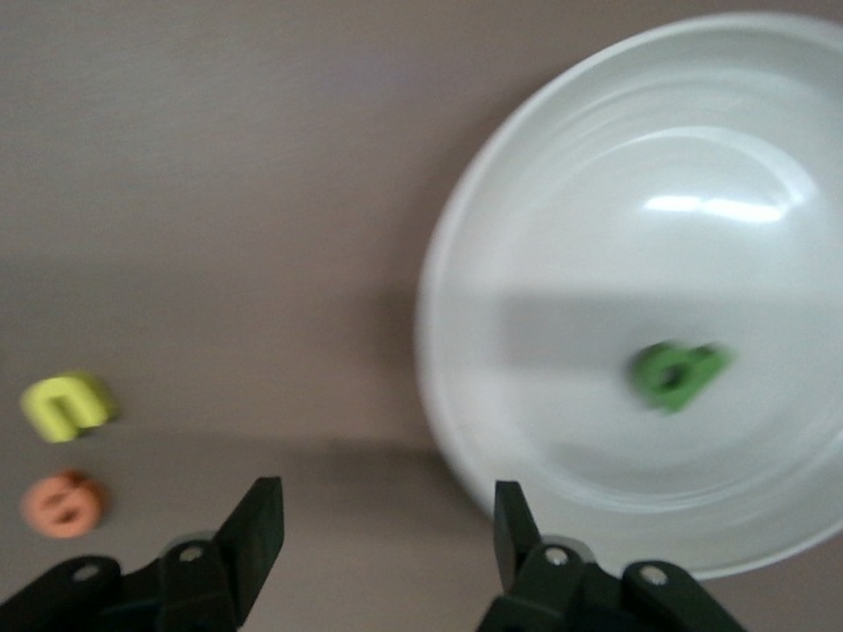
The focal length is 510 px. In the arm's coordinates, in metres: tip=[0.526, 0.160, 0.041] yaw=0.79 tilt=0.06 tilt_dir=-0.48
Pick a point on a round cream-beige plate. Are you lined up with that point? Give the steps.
Round cream-beige plate: pixel (736, 146)
Spot straight below the gripper: (395, 445)
Gap right in the picture ~ 0.125 m
Gap up in the picture ~ 0.115 m
Picture right, in the arm's axes = (cos(yaw), sin(yaw)) = (cos(0.79), sin(0.79)) = (0.704, 0.710)
Picture up, in the arm's axes = (-sin(yaw), cos(yaw)) = (-0.710, 0.704)
Move = gap right * picture right + gap up * picture up = 0.125 * (0.704, 0.710) + 0.115 * (-0.710, 0.704) = (0.006, 0.170) m
New position = tip + move = (0.526, 0.160) + (0.006, 0.170) = (0.532, 0.330) m
Length of the move = sqrt(0.006**2 + 0.170**2) = 0.170 m
Lined up (within 0.02 m)? 0.170 >= 0.02, so no
